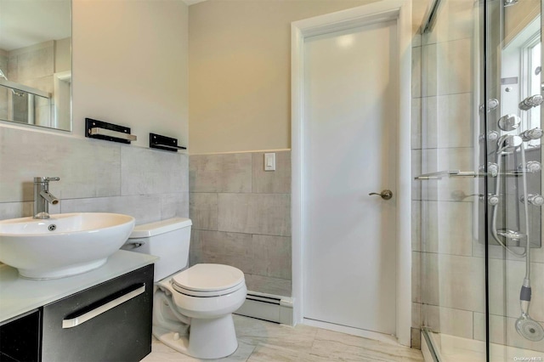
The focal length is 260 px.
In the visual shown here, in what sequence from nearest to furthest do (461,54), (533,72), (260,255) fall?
(533,72), (461,54), (260,255)

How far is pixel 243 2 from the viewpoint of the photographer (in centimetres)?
188

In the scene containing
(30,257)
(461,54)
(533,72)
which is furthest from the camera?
(461,54)

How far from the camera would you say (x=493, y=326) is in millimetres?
1091

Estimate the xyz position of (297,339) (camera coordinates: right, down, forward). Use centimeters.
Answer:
(15, 98, 161)

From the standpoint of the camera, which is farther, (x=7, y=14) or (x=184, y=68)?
(x=184, y=68)

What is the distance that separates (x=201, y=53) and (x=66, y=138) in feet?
3.83

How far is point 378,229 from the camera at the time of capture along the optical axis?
164 centimetres

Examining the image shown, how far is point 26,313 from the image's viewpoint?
2.49 feet

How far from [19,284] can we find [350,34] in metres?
2.04

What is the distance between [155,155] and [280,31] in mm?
1208

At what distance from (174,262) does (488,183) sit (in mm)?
1717

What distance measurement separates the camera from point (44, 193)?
1126 millimetres

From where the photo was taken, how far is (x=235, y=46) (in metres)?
1.92

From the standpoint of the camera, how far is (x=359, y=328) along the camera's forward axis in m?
1.69

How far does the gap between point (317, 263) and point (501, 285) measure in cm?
96

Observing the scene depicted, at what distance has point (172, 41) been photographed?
193 cm

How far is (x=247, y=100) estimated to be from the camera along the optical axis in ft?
6.18

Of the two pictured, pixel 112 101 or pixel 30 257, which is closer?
pixel 30 257

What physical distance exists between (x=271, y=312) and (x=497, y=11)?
6.66 feet

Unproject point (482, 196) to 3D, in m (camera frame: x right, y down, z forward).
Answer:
(0.95, 0.07, 1.18)

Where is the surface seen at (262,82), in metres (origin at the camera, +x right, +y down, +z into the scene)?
(-0.07, -0.70, 1.84)

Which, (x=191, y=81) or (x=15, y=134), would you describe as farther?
(x=191, y=81)
